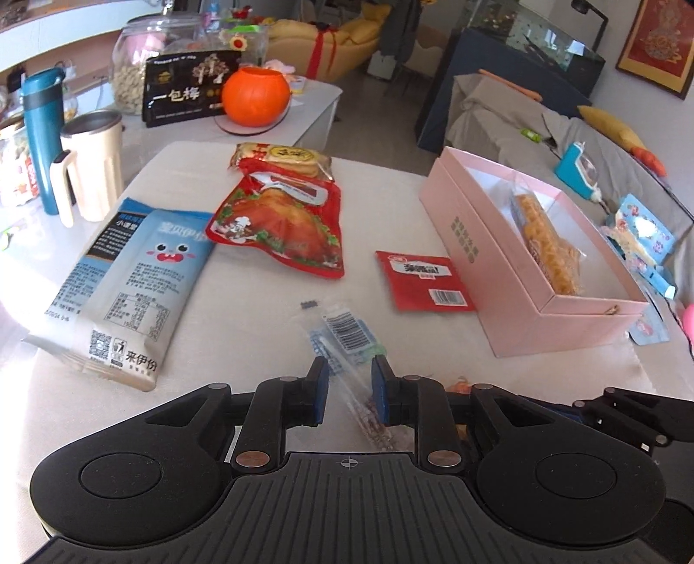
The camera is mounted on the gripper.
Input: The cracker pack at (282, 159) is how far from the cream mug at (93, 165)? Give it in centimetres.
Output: About 25.2cm.
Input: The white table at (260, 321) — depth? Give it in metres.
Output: Roughly 0.183m.
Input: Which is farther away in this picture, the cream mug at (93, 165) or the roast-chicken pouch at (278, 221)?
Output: The cream mug is farther.
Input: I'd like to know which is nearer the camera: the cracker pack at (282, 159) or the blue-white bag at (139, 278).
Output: The nearer one is the blue-white bag.
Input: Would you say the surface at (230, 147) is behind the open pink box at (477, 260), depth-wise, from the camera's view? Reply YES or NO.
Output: YES.
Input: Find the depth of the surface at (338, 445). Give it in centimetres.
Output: Estimated at 14.5cm.
